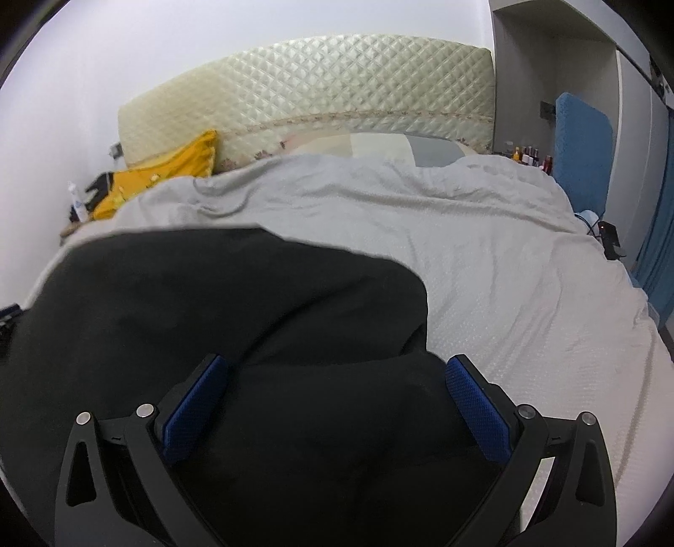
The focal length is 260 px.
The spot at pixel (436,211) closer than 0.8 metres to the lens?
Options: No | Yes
Yes

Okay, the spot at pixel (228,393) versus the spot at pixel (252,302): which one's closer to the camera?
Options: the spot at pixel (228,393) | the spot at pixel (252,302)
the spot at pixel (228,393)

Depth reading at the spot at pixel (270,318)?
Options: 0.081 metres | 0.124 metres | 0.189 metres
0.124 metres

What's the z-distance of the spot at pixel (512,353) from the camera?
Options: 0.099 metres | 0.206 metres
0.206 metres

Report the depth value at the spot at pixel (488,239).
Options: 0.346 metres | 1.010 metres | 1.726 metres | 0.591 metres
0.346 metres

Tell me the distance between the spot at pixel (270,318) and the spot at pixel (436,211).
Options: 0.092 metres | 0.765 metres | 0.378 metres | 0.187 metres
0.378 metres

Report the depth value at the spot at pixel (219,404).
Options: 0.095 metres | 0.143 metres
0.095 metres

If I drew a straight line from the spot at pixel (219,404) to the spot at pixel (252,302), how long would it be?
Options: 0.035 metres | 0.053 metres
0.053 metres

